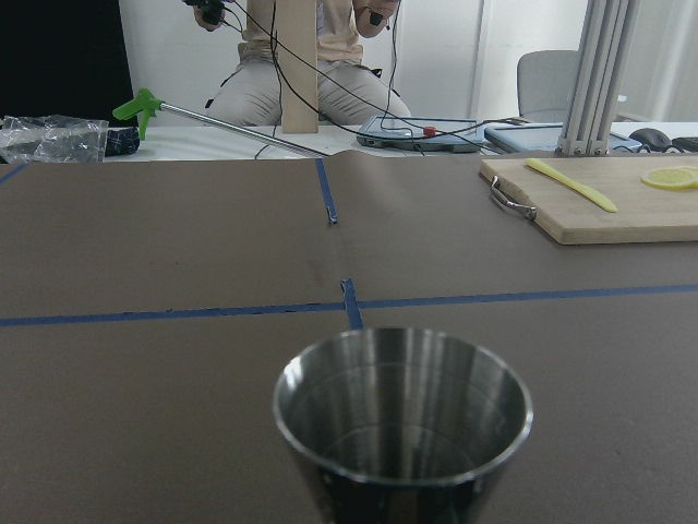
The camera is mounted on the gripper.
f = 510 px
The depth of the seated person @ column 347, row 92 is 157.6 cm.
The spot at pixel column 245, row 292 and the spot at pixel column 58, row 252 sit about 19.2 cm from each other.
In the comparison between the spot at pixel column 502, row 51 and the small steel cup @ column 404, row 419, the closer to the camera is the small steel cup @ column 404, row 419.
